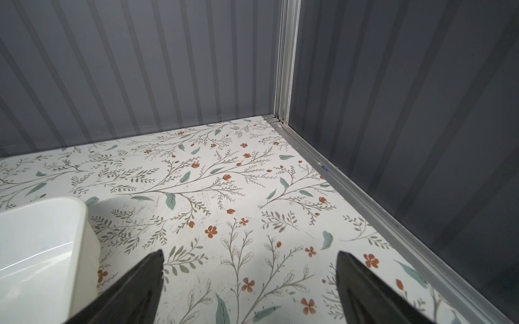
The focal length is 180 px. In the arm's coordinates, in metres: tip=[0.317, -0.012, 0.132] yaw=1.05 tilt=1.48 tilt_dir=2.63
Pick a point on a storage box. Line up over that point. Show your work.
Storage box: pixel (56, 239)
Spot straight below the gripper: below the picture
Error right in the picture ≈ -0.245 m
Error up in the picture ≈ 0.085 m
Picture right, in the arm's axes = (cos(yaw), sin(yaw)) = (cos(1.05), sin(1.05)) = (0.498, 0.867)
Picture up, in the arm's axes = (-sin(yaw), cos(yaw)) = (-0.867, 0.498)
Move = error right × picture right + error up × picture up = -0.245 × (0.498, 0.867) + 0.085 × (-0.867, 0.498) = (-0.196, -0.170) m
Target = tip + move = (0.317, -0.012) + (-0.196, -0.170) = (0.121, -0.182) m
Distance to move = √((-0.196)² + (-0.170)²) = 0.259 m
Lined up before the move (within 0.02 m)? 0.259 ≥ 0.02, so no
